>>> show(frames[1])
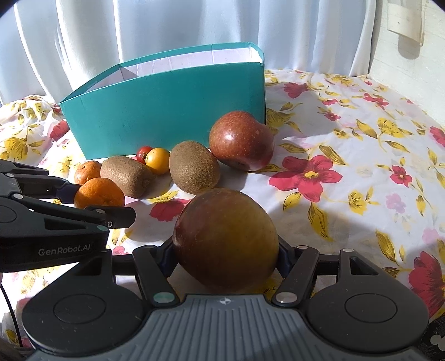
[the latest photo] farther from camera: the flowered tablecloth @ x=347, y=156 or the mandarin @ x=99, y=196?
the flowered tablecloth
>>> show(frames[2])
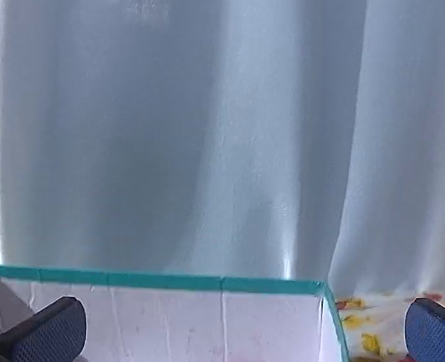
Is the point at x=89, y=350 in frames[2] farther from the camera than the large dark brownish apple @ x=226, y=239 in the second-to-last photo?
yes
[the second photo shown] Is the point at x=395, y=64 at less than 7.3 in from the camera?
no
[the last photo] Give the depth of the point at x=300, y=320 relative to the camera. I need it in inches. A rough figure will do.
14 in
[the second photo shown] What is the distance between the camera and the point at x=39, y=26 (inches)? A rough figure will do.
16 in
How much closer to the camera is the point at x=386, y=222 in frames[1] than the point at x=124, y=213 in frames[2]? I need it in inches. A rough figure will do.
12 in
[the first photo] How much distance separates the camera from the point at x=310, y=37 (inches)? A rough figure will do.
16 in
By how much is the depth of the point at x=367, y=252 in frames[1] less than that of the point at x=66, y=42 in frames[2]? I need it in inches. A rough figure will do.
11 in
